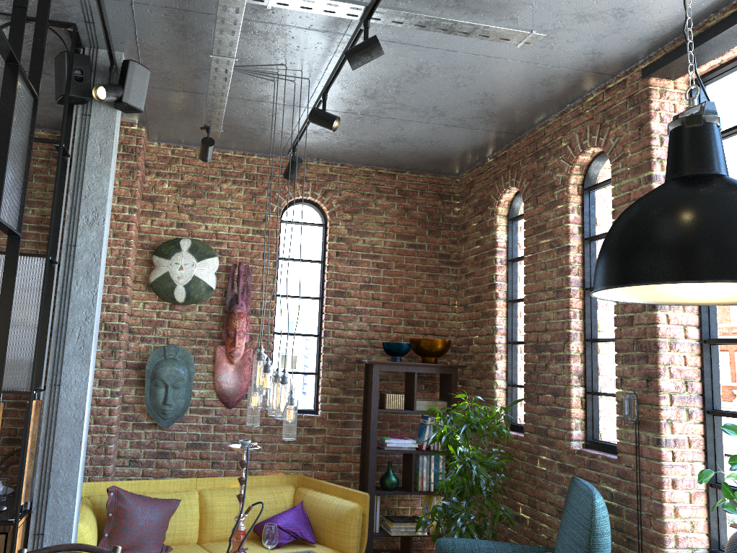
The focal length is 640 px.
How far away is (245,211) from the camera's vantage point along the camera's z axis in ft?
16.7

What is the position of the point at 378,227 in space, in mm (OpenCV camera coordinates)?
(82, -420, 5417)

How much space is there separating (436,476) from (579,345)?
1738mm

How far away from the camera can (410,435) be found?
528 cm

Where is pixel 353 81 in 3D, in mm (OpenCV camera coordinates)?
(-95, -1179, 3834)

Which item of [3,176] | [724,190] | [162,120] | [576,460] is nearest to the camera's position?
[724,190]

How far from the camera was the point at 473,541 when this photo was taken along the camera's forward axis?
12.3ft

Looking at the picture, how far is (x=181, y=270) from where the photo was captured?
4763 mm

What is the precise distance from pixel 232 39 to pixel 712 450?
3078mm

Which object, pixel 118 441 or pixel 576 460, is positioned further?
pixel 118 441

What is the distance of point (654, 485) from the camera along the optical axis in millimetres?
3230

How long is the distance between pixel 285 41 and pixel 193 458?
3.12 metres

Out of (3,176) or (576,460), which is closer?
(3,176)

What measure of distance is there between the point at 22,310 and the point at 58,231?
0.51 m

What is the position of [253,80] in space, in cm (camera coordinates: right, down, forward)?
(-71, -120, 383)

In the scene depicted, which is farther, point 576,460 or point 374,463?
point 374,463

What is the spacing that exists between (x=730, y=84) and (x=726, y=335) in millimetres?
1247

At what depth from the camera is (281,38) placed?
332 cm

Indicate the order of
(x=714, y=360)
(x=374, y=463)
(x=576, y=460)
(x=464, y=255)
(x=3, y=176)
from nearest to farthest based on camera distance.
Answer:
(x=3, y=176)
(x=714, y=360)
(x=576, y=460)
(x=374, y=463)
(x=464, y=255)

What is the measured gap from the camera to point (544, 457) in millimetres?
4144

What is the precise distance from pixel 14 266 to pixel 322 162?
10.5 feet

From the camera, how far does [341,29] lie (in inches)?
127

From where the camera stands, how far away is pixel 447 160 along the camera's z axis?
529 centimetres
